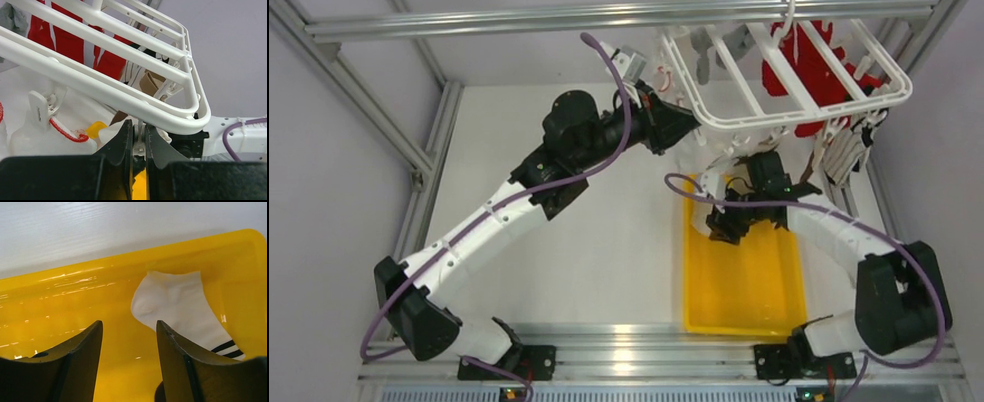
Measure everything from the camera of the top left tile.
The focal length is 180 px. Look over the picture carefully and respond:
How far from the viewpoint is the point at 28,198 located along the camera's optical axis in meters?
0.03

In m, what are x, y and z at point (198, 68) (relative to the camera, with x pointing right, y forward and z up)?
(0.231, 0.620, 0.111)

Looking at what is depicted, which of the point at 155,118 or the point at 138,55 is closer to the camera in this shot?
the point at 155,118

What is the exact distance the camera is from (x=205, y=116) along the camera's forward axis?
137mm

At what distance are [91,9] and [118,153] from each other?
9.03 inches

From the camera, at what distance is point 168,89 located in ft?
0.69

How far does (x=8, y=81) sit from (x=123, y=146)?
67.4 cm

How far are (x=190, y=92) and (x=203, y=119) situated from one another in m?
0.04

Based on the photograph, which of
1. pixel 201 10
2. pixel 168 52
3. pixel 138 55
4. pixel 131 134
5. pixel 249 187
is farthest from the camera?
pixel 201 10

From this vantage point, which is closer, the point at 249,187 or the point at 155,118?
the point at 249,187

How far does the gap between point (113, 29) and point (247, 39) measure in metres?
0.46

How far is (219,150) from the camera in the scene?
0.31 metres

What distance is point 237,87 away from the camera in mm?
598

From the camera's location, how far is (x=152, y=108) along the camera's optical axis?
0.385 feet

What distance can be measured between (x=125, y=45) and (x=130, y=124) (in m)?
0.10

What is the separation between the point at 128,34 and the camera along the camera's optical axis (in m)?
0.25

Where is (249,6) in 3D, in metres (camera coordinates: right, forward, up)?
(0.318, 0.474, 0.258)

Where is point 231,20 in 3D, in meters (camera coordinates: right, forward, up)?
(0.287, 0.506, 0.233)

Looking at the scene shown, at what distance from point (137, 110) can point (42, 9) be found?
150mm

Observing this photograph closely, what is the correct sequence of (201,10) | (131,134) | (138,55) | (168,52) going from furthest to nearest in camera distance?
(201,10)
(168,52)
(138,55)
(131,134)

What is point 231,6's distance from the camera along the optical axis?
0.49 meters

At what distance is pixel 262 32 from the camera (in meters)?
0.49
